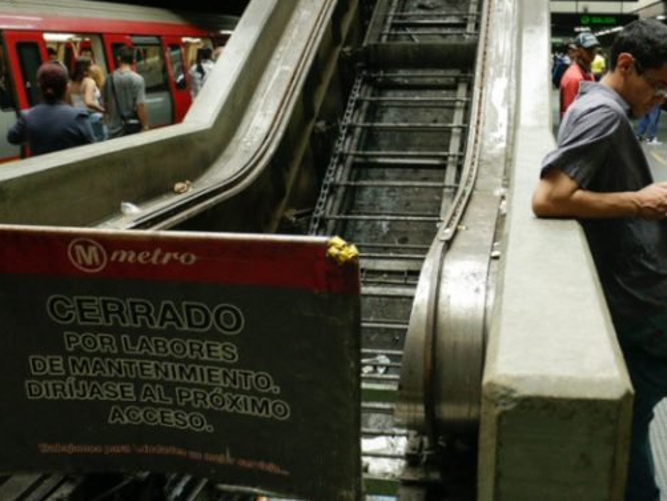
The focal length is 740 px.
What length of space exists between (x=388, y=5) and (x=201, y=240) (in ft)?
23.4

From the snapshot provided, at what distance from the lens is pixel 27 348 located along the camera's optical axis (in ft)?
6.56

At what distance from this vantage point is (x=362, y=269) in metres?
5.26

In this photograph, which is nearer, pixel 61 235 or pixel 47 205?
pixel 61 235

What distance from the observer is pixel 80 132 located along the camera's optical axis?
4748 mm

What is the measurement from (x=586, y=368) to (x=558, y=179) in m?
0.93

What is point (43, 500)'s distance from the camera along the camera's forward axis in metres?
2.65

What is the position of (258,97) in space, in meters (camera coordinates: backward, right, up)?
(-5.82, -0.59, 1.20)

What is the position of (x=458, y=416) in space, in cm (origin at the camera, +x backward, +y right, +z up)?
(-268, 46, -61)

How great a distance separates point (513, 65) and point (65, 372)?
4961 mm

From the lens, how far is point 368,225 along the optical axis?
584 cm

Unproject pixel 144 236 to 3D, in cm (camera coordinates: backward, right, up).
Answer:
(-186, -47, 4)

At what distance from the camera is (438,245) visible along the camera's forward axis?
3.34 m

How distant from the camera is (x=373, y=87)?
7335 millimetres

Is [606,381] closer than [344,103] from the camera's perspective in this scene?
Yes

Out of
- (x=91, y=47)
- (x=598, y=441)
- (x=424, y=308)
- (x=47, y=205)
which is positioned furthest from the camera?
(x=91, y=47)

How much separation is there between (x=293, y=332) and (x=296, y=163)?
14.7ft

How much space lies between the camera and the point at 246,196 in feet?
17.0

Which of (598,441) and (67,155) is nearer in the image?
(598,441)

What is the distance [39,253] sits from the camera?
1928mm

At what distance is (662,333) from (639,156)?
22.2 inches

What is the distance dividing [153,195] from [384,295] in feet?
5.28

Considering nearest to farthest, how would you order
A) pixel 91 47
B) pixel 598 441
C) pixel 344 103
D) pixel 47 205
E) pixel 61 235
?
pixel 598 441 < pixel 61 235 < pixel 47 205 < pixel 344 103 < pixel 91 47
